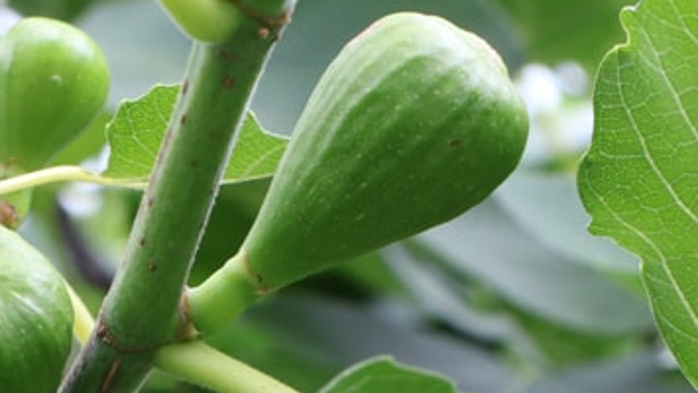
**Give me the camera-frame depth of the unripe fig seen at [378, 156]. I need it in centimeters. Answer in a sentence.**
The camera depth at the unripe fig seen at [378, 156] is 46.2 cm.

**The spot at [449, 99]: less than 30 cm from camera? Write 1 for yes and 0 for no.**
0

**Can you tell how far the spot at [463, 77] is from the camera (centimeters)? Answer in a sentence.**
The z-distance from the camera to the spot at [463, 77] is 46.1 cm.

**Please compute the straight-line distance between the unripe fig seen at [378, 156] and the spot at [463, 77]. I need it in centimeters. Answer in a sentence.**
The real-world distance between the unripe fig seen at [378, 156] and the spot at [463, 77] is approximately 1.8 cm.

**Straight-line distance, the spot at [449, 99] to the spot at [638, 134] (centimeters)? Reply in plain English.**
Straight-line distance, the spot at [449, 99] to the spot at [638, 134]: 4.1 cm.

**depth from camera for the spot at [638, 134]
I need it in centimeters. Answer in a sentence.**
The spot at [638, 134] is at a depth of 48.4 cm.

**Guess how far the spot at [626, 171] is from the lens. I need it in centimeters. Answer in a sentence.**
From the viewpoint of this photo, the spot at [626, 171] is 48.7 cm away.

